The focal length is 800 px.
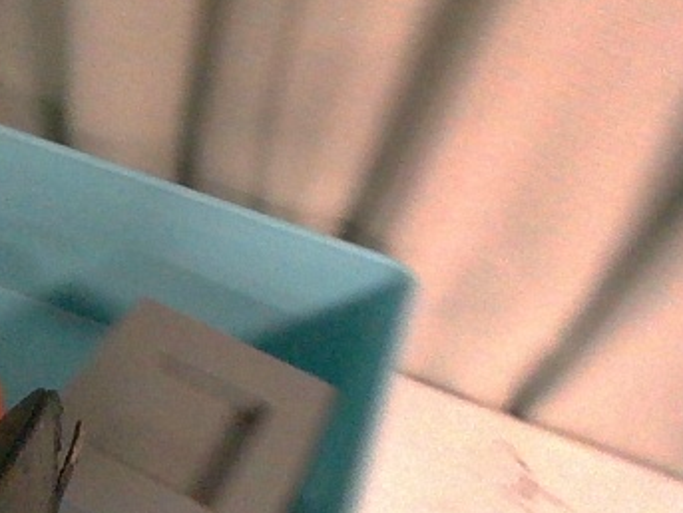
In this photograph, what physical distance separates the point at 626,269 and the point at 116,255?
0.23 meters

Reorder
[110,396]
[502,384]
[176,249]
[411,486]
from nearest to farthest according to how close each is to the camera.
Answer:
[110,396], [176,249], [411,486], [502,384]

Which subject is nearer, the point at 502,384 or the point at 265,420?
the point at 265,420

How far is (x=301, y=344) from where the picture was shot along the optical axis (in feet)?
1.26

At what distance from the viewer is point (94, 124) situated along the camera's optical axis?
1.181 ft

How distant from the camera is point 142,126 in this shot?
360mm

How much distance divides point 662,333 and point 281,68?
205 millimetres

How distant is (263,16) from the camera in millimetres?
299

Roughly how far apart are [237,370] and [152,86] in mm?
133

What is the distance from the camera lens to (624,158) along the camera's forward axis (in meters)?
0.32

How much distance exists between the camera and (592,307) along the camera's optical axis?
376 millimetres

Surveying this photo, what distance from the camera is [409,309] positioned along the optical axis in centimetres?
32.7

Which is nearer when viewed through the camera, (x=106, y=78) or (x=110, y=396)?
(x=110, y=396)

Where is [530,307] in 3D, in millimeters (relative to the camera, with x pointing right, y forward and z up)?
(89, 384, -24)

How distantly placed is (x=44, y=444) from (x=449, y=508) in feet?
1.07

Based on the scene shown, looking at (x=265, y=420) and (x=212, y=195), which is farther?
(x=212, y=195)

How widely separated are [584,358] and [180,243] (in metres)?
0.20

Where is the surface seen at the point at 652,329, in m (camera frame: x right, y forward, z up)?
(0.137, 0.363, -0.032)

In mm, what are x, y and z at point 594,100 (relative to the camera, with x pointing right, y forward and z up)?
(94, 300, 59)

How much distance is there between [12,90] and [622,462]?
14.67 inches

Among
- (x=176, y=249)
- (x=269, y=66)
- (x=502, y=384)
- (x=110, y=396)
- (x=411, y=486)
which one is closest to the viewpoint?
(x=110, y=396)

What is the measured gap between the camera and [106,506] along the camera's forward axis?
25.4 cm

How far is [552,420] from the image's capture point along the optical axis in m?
0.44
